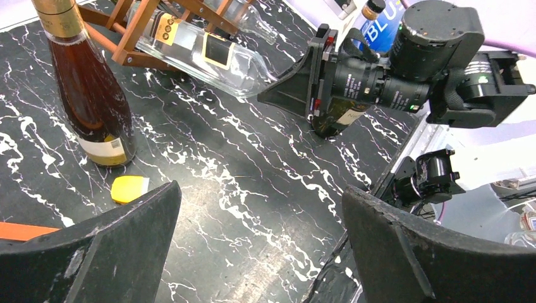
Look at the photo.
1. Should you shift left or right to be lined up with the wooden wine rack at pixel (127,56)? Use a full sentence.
Relative to the end effector, the wooden wine rack at pixel (127,56) falls on the left.
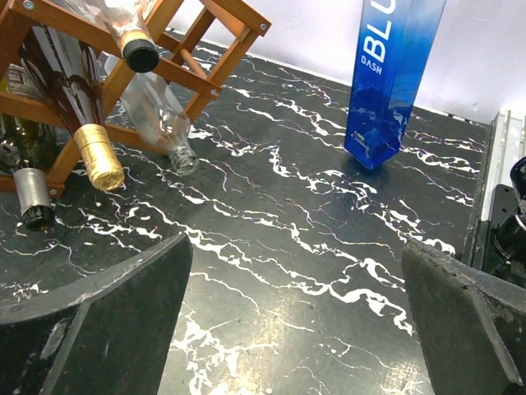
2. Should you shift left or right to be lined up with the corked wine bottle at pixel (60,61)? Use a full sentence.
Relative to the end effector, the corked wine bottle at pixel (60,61) falls on the left.
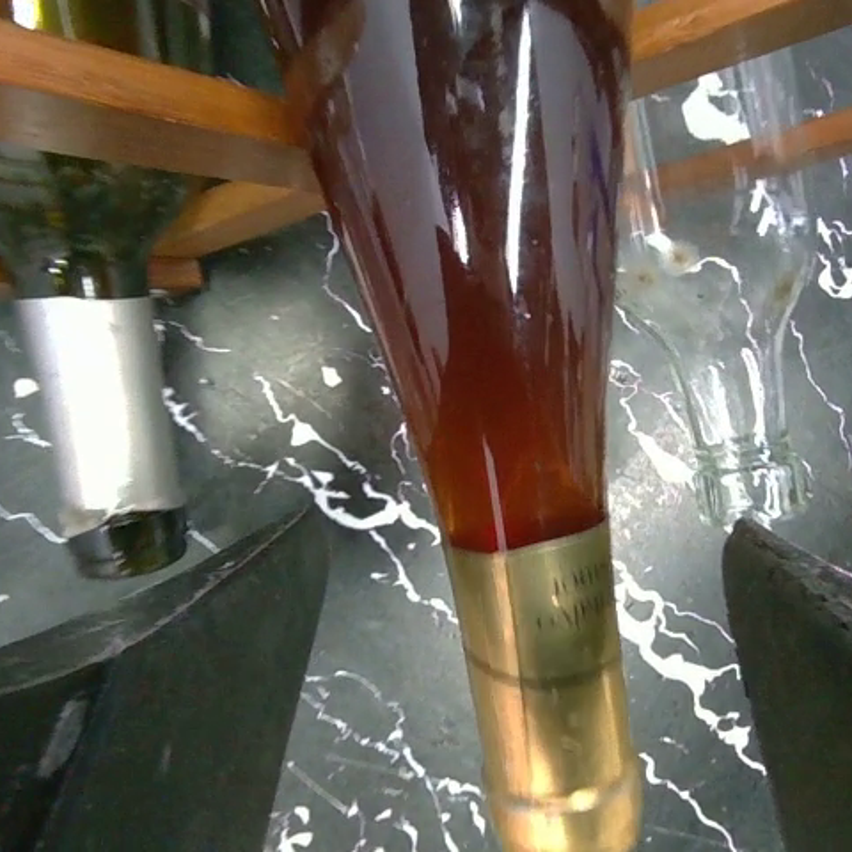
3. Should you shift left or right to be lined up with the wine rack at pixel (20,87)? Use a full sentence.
Relative to the end effector, the wine rack at pixel (20,87) falls on the left.
